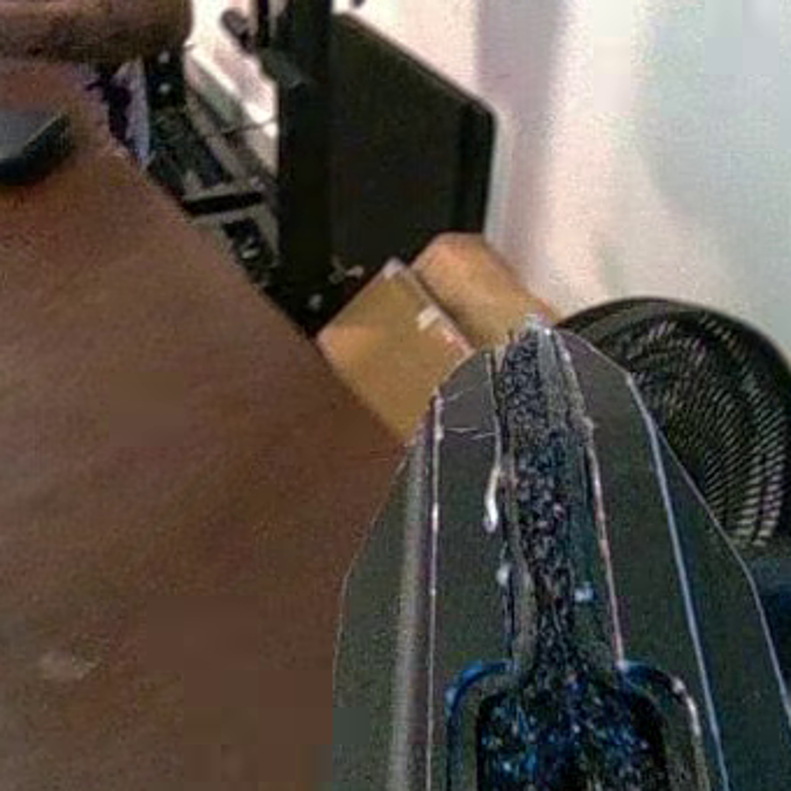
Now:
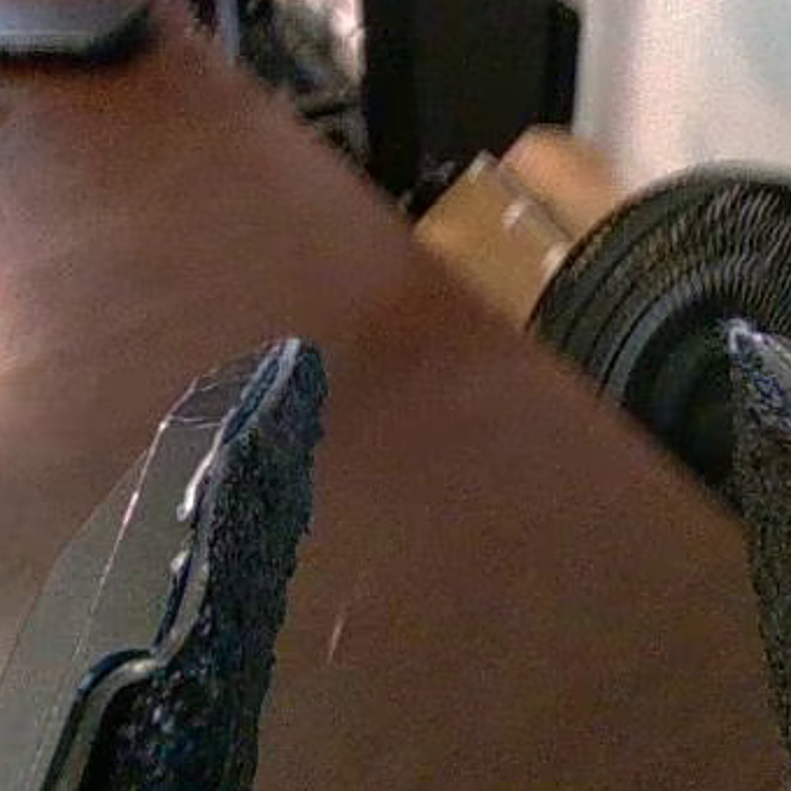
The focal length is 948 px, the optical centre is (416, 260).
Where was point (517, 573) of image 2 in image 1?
hidden
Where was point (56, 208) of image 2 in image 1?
out of view
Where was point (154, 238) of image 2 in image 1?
[67, 381]
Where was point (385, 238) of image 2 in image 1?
[311, 384]
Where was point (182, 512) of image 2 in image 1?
on the gripper
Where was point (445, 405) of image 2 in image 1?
hidden
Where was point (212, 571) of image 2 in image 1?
on the gripper
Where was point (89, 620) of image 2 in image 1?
on the gripper
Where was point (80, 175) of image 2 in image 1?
out of view
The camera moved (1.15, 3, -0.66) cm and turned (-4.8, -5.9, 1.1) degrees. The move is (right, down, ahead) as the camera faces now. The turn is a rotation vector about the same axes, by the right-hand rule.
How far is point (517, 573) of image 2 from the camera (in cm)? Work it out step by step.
Match in image 1: hidden, so can't triangulate
Depth by eye: about 28.0 cm
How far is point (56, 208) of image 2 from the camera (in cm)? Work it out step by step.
Match in image 1: out of view, so can't triangulate
Depth by eye: about 45.2 cm
